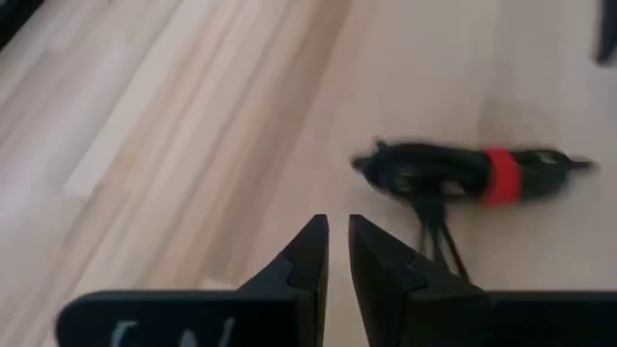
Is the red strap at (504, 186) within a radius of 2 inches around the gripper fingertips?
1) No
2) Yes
1
